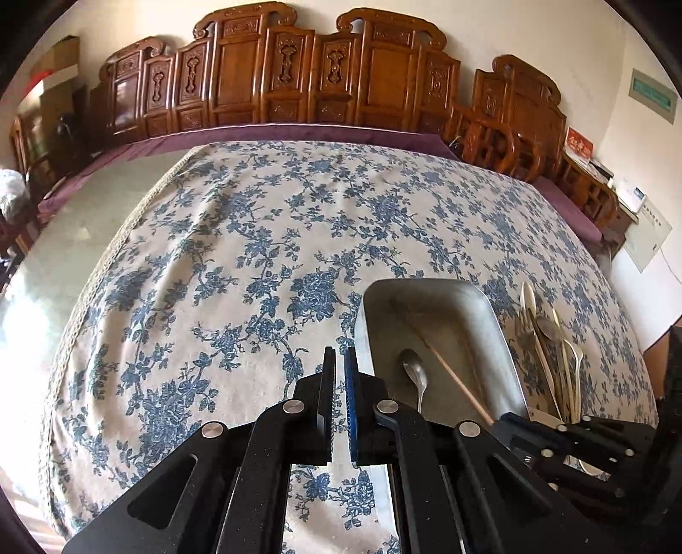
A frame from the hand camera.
the camera and the spot at (493, 131) less than 1.7 m apart?
=> yes
the camera and the spot at (345, 192) less than 0.28 m apart?
=> no
the camera and the spot at (546, 281) less than 0.21 m apart?
=> no
the camera and the spot at (305, 129) less than 2 m apart?
=> yes
